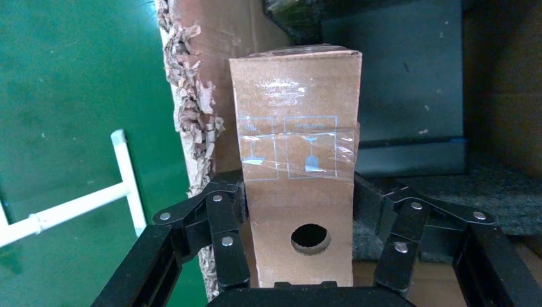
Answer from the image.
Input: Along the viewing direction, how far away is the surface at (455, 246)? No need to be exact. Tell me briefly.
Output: Around 109 millimeters.
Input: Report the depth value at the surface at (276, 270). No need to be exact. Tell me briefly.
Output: Estimated at 158 millimeters.
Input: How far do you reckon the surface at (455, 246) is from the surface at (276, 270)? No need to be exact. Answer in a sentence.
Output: It comes to 90 millimeters.
